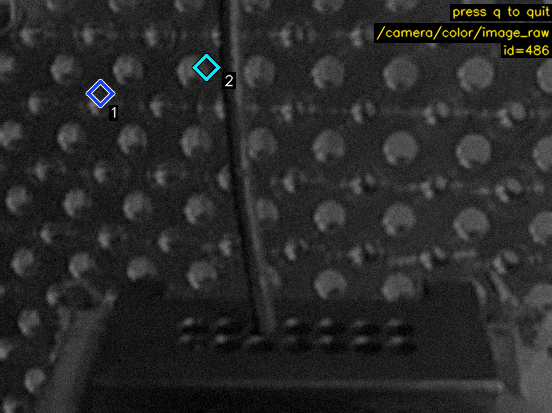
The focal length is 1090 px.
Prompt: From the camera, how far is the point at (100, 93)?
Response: 0.33 m.

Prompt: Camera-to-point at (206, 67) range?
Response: 0.31 m.

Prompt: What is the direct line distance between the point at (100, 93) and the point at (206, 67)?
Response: 0.03 m.

